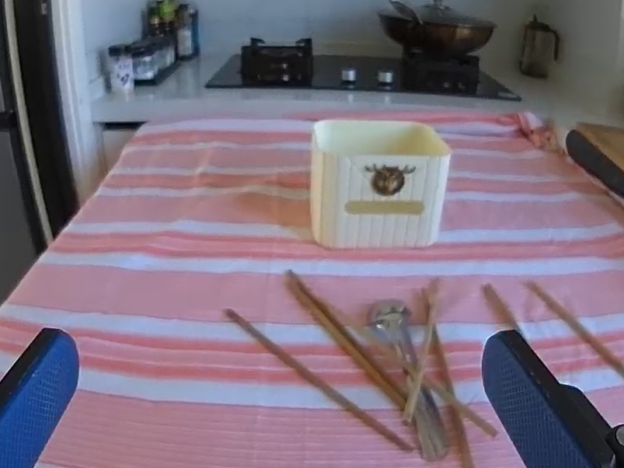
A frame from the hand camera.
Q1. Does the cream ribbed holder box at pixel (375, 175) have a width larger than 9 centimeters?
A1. Yes

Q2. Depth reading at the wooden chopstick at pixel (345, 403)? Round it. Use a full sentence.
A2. The camera is separated from the wooden chopstick at pixel (345, 403) by 38 centimeters.

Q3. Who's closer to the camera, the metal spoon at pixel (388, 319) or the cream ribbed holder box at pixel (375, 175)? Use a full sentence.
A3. Of the metal spoon at pixel (388, 319) and the cream ribbed holder box at pixel (375, 175), nearest the camera position is the metal spoon.

